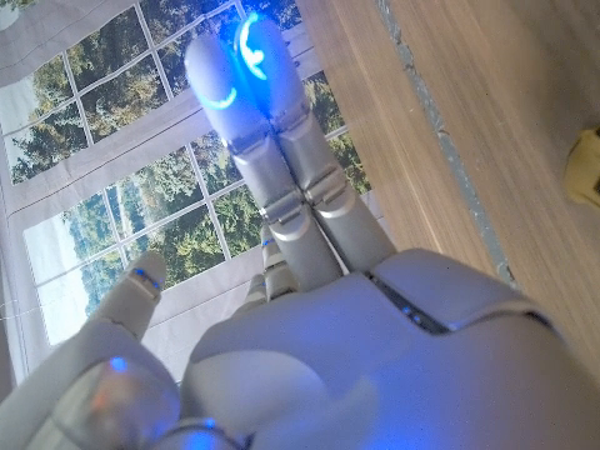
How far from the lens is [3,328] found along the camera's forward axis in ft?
1.664

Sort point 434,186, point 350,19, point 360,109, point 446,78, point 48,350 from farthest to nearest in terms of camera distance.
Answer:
point 48,350 > point 360,109 > point 350,19 > point 434,186 > point 446,78

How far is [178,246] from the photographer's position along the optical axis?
0.514 meters

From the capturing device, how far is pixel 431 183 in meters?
0.289

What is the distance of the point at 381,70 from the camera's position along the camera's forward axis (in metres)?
0.304

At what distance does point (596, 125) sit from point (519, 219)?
74 mm

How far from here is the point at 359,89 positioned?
0.390 metres

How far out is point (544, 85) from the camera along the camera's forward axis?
14.6cm

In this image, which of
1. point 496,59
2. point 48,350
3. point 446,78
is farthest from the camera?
point 48,350

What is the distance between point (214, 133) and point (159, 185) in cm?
14.5

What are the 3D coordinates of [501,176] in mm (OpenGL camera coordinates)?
(129, 28, -195)

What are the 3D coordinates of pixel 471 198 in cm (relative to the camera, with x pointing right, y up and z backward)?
(13.3, 1.9, -23.5)

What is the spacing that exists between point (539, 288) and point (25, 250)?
0.805 m

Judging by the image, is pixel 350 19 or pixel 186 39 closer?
pixel 350 19

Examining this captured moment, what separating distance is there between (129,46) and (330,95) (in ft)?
1.474

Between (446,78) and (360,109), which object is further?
(360,109)

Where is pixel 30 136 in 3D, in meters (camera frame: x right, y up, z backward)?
(-0.603, 0.181, -0.572)

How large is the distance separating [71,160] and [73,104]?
0.120 metres

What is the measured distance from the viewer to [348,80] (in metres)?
0.419

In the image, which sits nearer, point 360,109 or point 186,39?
point 360,109

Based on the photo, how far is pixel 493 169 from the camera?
201 mm

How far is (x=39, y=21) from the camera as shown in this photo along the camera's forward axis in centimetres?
61.4

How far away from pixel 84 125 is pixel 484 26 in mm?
702
